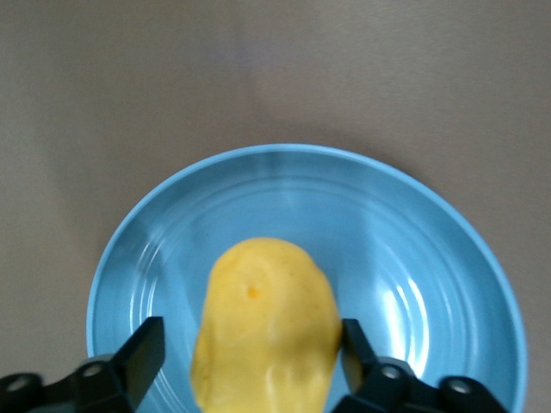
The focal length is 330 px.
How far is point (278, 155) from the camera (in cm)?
13.7
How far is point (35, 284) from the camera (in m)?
0.18
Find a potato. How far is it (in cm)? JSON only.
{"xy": [263, 327], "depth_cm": 12.2}
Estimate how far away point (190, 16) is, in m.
0.15
